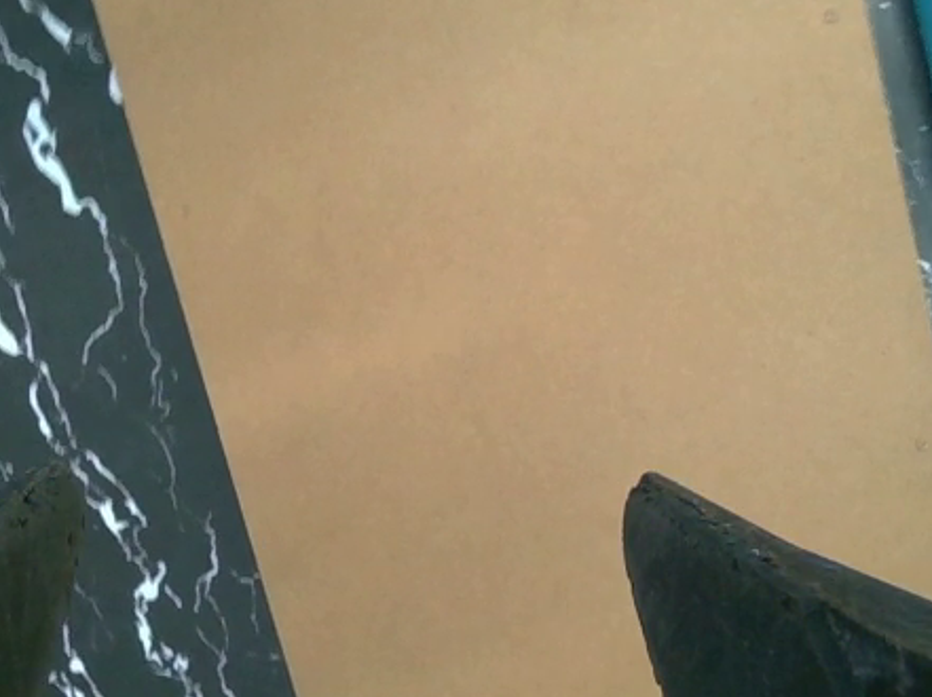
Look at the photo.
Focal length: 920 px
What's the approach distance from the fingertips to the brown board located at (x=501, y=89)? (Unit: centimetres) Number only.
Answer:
25
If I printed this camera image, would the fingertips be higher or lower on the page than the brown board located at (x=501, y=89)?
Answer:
lower
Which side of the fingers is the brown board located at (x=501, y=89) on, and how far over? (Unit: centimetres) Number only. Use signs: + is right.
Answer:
6
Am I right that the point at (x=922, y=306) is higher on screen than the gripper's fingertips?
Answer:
yes
